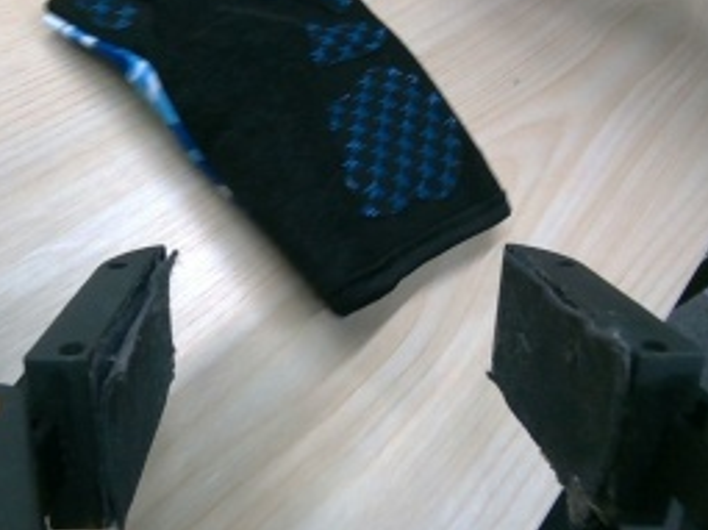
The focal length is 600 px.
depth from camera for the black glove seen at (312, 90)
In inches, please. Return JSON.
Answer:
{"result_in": 6}
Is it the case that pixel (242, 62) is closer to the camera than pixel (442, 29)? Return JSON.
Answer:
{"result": true}
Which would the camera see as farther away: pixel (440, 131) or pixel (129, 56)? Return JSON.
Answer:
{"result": "pixel (440, 131)"}
